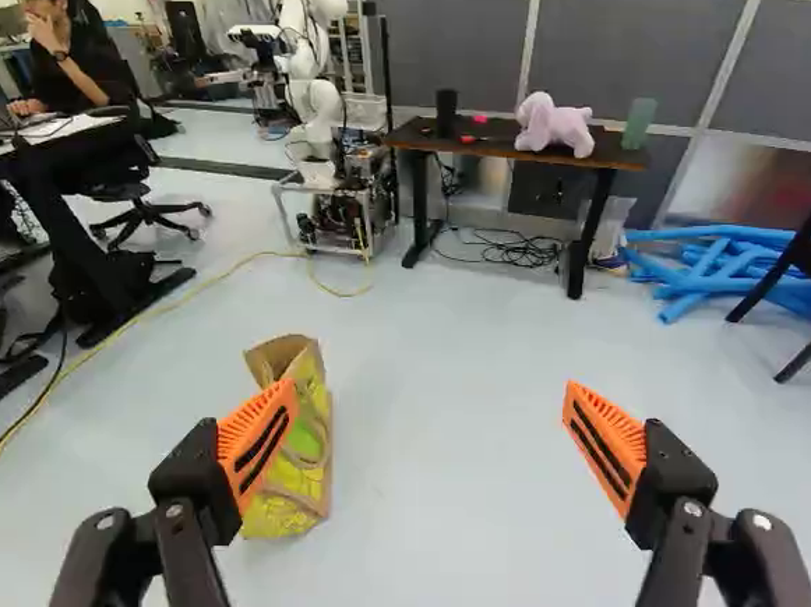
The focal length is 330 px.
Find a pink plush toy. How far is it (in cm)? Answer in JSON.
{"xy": [553, 126], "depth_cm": 122.8}
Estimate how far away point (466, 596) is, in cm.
78.2
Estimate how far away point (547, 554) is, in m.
0.848
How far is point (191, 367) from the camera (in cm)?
130.0
